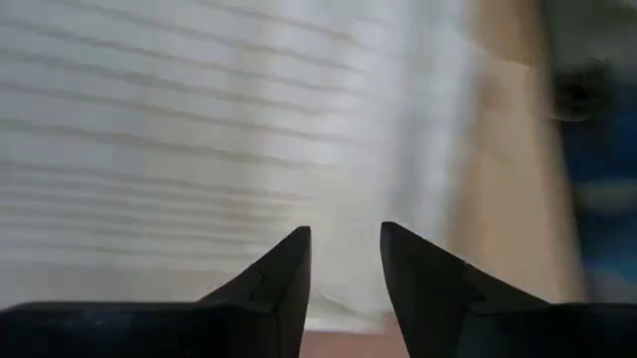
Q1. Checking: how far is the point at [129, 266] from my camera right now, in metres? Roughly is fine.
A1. 0.19 m

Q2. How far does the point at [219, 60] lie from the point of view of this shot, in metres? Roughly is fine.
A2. 0.22 m

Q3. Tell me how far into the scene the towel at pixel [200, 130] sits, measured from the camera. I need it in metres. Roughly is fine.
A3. 0.21 m

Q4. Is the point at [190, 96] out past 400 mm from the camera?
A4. no

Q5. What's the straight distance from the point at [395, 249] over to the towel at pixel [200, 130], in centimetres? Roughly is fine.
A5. 17 cm

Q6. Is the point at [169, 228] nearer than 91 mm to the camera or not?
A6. no

